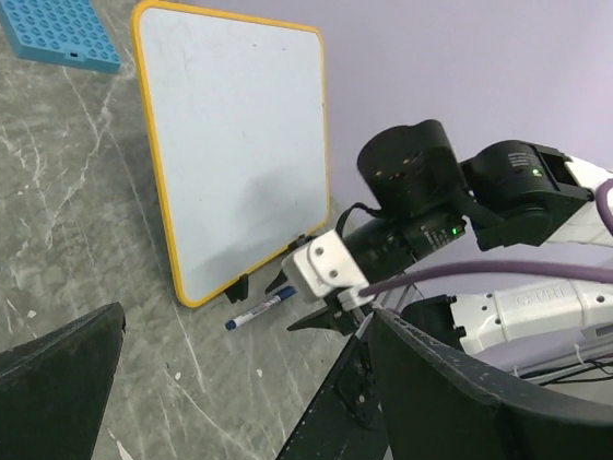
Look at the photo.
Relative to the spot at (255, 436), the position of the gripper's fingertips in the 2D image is higher.
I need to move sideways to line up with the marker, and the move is 31 millimetres to the left.
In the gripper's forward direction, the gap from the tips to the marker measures 175 millimetres.
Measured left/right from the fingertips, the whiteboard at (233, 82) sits 29 millimetres to the left.
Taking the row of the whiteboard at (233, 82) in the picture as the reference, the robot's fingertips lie below it.
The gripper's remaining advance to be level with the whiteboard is 351 millimetres.
